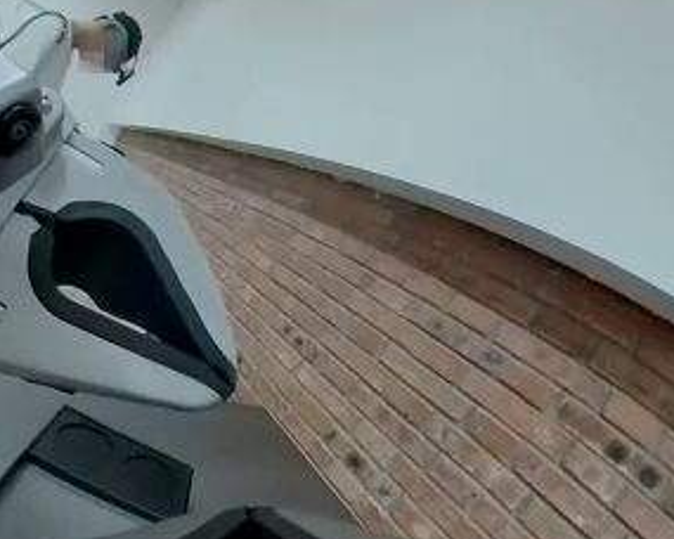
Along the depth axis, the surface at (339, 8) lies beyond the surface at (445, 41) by 15.2 inches.
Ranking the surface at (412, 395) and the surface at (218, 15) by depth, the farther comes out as the surface at (218, 15).
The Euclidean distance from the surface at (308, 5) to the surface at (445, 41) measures 34.6 inches.
